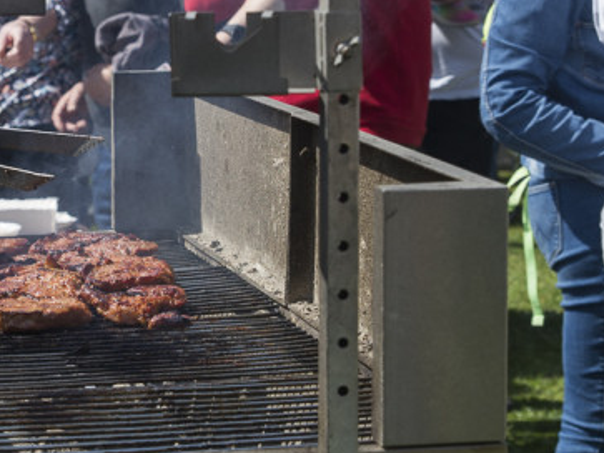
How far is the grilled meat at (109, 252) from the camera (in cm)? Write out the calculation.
Endpoints: (50, 253), (156, 253)
True span ≈ 23.9 cm
Span in pixels = 156 − 50 = 106 px
Focal length ≈ 1430 px
Depth = focal length × true span / span in pixels = 1430 × 23.9 / 106 = 322.4 cm
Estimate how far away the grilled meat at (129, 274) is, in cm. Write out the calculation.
Endpoints: (84, 279), (171, 268)
True span ≈ 18.1 cm
Span in pixels = √((171 − 84)² + (279 − 268)²) = 88 px
Depth = focal length × true span / span in pixels = 1430 × 18.1 / 88 = 294.1 cm
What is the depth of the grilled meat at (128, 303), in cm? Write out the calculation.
Endpoints: (82, 297), (186, 292)
True span ≈ 20.3 cm
Span in pixels = √((186 − 82)² + (297 − 292)²) = 104 px
Depth = focal length × true span / span in pixels = 1430 × 20.3 / 104 = 279.1 cm
